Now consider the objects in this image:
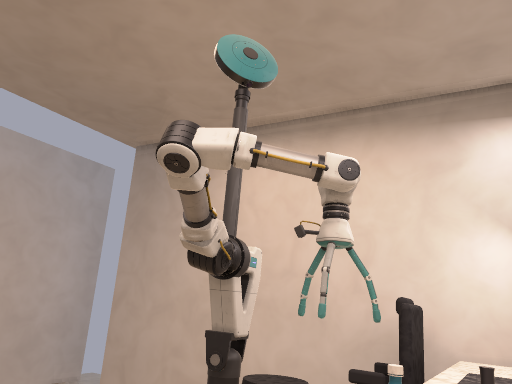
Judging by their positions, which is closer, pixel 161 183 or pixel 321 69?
pixel 321 69

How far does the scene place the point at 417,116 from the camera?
11.827 ft

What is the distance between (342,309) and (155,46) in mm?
2544

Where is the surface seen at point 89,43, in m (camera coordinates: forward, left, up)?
(3.211, 1.254, 1.118)

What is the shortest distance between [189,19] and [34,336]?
4.451m

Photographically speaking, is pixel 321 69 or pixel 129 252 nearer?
pixel 321 69

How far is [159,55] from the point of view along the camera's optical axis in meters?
3.298

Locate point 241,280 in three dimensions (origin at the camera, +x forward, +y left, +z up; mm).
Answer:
(1415, 48, -294)

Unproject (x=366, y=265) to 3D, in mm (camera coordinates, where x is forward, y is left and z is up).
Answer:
(3506, -908, -604)

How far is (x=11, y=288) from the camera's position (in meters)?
5.074

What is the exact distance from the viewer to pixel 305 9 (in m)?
2.660

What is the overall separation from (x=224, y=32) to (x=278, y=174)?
62.96 inches

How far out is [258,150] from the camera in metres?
0.876

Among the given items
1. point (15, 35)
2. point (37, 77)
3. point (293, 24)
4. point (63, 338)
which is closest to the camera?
point (293, 24)

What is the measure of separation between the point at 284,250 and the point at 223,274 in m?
2.697

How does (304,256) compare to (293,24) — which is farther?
(304,256)

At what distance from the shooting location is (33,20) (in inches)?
117.52

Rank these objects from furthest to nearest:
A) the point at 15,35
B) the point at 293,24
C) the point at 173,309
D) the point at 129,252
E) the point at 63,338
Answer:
1. the point at 63,338
2. the point at 129,252
3. the point at 173,309
4. the point at 15,35
5. the point at 293,24

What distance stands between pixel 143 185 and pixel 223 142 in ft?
14.568

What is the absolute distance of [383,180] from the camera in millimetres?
3615

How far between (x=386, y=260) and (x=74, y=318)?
171.77 inches

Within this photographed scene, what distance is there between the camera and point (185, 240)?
3.675ft

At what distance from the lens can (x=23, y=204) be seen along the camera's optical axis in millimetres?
5265
